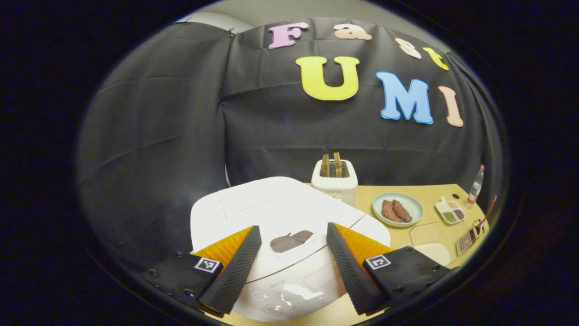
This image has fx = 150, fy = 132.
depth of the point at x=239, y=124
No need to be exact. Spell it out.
eighty-three centimetres
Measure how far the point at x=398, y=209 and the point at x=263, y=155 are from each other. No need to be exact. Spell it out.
seventy-five centimetres
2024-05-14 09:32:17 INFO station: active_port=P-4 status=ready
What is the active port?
P-4
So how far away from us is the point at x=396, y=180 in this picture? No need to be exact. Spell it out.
sixty-four centimetres
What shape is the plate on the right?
round
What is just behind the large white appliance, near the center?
a toaster with bread
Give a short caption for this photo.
Gripper over a white appliance near a toaster
